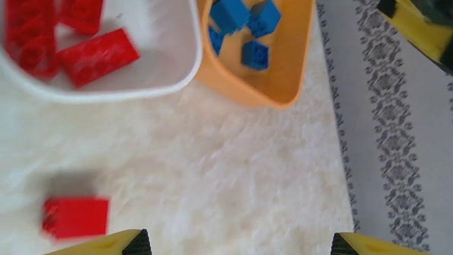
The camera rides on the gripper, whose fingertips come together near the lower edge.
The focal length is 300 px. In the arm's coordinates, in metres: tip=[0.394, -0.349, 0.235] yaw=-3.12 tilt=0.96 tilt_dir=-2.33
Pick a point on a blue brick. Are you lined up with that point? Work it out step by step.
Blue brick: pixel (229, 12)
Where the gripper would land if lowered vertically: (65, 208)
Error right in the image ≈ 0.151 m
Error up in the image ≈ 0.222 m
Image right, in the arm's axes = (cos(yaw), sin(yaw)) = (cos(-3.12), sin(-3.12)) = (-1.000, -0.022)
Image up, in the arm's axes = (-sin(yaw), cos(yaw)) = (0.022, -1.000)
Move = error right × image right + error up × image up = 0.151 × (-1.000, -0.022) + 0.222 × (0.022, -1.000) = (-0.146, -0.225) m
New position = tip + move = (0.394, -0.349) + (-0.146, -0.225) = (0.248, -0.574) m
Length of the move = √((-0.146)² + (-0.225)²) = 0.268 m
Lined up (within 0.02 m)? 0.268 ≥ 0.02, so no
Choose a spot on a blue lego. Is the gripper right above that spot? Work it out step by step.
Blue lego: pixel (254, 52)
Where the gripper would land if lowered vertically: (65, 208)
Error right in the image ≈ 0.210 m
Error up in the image ≈ 0.196 m
Image right, in the arm's axes = (cos(yaw), sin(yaw)) = (cos(-3.12), sin(-3.12)) = (-1.000, -0.022)
Image up, in the arm's axes = (-sin(yaw), cos(yaw)) = (0.022, -1.000)
Move = error right × image right + error up × image up = 0.210 × (-1.000, -0.022) + 0.196 × (0.022, -1.000) = (-0.206, -0.201) m
New position = tip + move = (0.394, -0.349) + (-0.206, -0.201) = (0.188, -0.550) m
Length of the move = √((-0.206)² + (-0.201)²) = 0.288 m
Lined up (within 0.02 m)? 0.288 ≥ 0.02, so no
